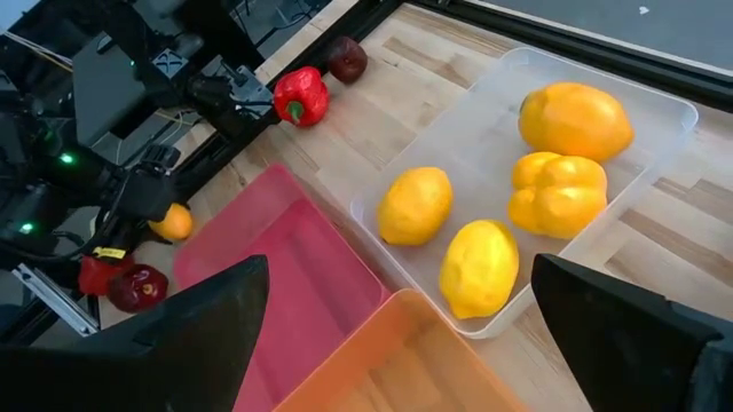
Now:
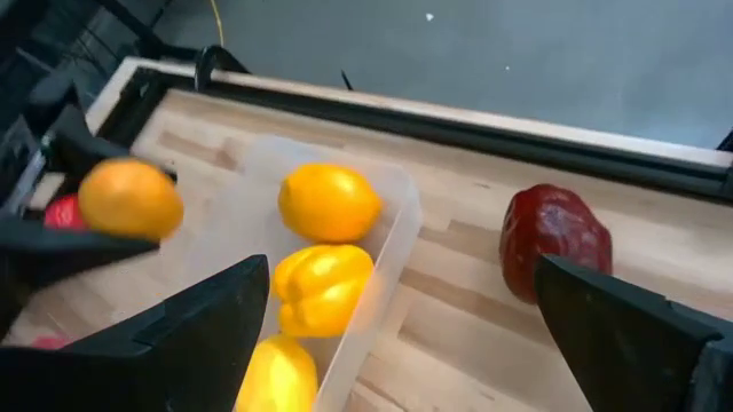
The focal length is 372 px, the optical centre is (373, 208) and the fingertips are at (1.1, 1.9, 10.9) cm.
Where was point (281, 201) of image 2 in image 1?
[524, 109]
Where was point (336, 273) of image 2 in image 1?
[585, 178]
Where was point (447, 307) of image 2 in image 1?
[673, 256]
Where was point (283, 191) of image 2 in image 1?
[529, 101]
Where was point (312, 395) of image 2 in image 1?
[515, 278]
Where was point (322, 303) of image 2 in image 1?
[567, 197]
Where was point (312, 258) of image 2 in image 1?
[562, 158]
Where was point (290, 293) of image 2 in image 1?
[537, 180]
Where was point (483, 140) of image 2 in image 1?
out of view
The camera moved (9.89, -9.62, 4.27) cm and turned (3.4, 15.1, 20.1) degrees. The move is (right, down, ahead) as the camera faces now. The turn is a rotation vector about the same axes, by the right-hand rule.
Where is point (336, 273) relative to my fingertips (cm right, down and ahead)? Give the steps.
In image 1: (585, 178)
Lens distortion: small
With the camera's turn undone = (585, 178) rotated by (-3.4, -15.1, -20.1) degrees = (454, 154)
Parallax in y = 154 - 273 = -119 px
Pixels from centre = 154 - 208 = -54 px
Depth = (focal length · move down - pixels from centre · move ahead) / parallax = (372 · (-9.62) - (-54) · 4.27) / (-119) = (-3578.64 - (-230.58)) / (-119) = -3348.06 / (-119) = 28.1 cm
Right of the camera = (x - centre x) · depth / focal length = (336 - 373) · 28.1 / 372 = -2.8 cm
Down from the camera = (y - centre y) · depth / focal length = (273 - 208) · 28.1 / 372 = 4.9 cm
Offset = (right, down, depth) - fingertips = (-2.8, 4.9, 28.1) - (1.1, 1.9, 10.9) = (-3.9, 3.0, 17.2) cm
Would the fingertips close on that exact spot? no
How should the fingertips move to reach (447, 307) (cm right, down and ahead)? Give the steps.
In image 1: (673, 256)
Lens distortion: small
With the camera's turn undone = (673, 256) rotated by (-3.4, -15.1, -20.1) degrees = (541, 194)
Parallax in y = 194 - 307 = -113 px
Pixels from centre = 194 - 208 = -14 px
Depth = (focal length · move down - pixels from centre · move ahead) / parallax = (372 · (-9.62) - (-14) · 4.27) / (-113) = (-3578.64 - (-59.78)) / (-113) = -3518.86 / (-113) = 31.1 cm
Right of the camera = (x - centre x) · depth / focal length = (447 - 373) · 31.1 / 372 = 6.2 cm
Down from the camera = (y - centre y) · depth / focal length = (307 - 208) · 31.1 / 372 = 8.3 cm
Offset = (right, down, depth) - fingertips = (6.2, 8.3, 31.1) - (1.1, 1.9, 10.9) = (5.1, 6.4, 20.2) cm
Would the fingertips close on that exact spot? no
